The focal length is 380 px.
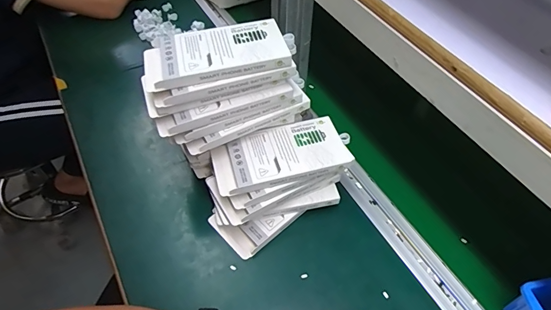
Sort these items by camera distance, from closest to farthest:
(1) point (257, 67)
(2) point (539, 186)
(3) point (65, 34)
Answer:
(2) point (539, 186), (1) point (257, 67), (3) point (65, 34)

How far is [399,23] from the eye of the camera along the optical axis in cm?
36.2

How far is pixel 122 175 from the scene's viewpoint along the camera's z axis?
0.519 meters

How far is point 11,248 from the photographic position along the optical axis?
3.798 ft

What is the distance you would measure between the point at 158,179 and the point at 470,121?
0.382 meters

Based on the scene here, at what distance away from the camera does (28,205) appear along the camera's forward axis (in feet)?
4.054

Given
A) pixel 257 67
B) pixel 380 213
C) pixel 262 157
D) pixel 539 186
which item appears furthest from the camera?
pixel 380 213

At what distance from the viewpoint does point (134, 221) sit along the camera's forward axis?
1.557ft

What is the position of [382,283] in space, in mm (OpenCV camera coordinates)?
(120, 146, 426)

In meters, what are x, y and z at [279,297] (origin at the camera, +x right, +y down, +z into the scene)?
(0.005, 0.158, 0.422)

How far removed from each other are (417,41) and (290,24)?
7.21 inches

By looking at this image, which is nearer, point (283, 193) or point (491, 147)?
point (491, 147)

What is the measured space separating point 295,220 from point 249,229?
0.058 metres

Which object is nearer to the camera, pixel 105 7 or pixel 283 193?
pixel 283 193

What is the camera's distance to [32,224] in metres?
1.167

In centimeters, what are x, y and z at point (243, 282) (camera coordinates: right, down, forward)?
(-3.6, 14.4, 42.9)

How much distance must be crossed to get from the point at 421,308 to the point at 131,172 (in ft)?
1.309

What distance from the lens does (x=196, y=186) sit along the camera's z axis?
50.5 centimetres

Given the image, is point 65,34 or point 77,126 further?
point 65,34

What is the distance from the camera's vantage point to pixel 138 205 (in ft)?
1.602

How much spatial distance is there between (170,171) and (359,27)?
0.305 m

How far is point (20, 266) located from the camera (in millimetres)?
1144

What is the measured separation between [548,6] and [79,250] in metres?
1.299
